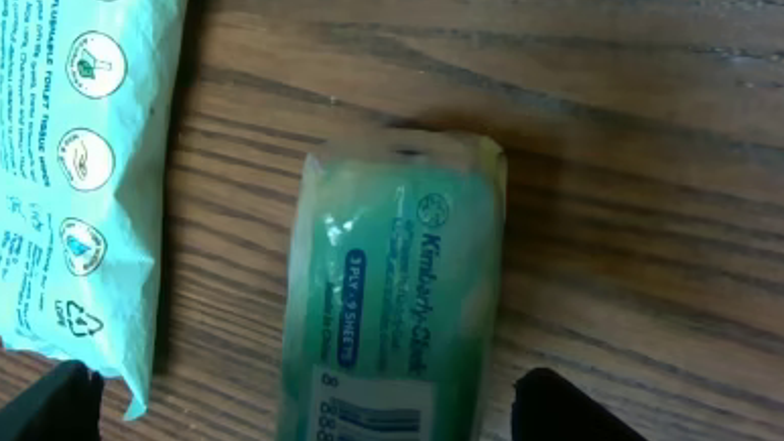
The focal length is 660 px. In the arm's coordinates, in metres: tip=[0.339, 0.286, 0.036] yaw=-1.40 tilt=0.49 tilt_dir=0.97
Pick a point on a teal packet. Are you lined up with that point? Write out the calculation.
Teal packet: at (397, 240)
Where the gripper would land: (324, 399)
Gap right in the picture ≈ 0.013 m
Gap up in the picture ≈ 0.026 m
Picture right, in the arm's axes = (cos(yaw), sin(yaw)) = (cos(-1.40), sin(-1.40)) = (0.170, -0.985)
Picture up, in the arm's axes = (-sin(yaw), cos(yaw)) = (0.985, 0.170)
Move = gap right × picture right + gap up × picture up = 0.013 × (0.170, -0.985) + 0.026 × (0.985, 0.170) = (0.028, -0.008) m
Target = tip + move = (0.339, 0.286) + (0.028, -0.008) = (0.367, 0.278) m
Distance to move = √(0.028² + (-0.008)²) = 0.029 m
Lined up (within 0.02 m)? 0.029 ≥ 0.02, so no
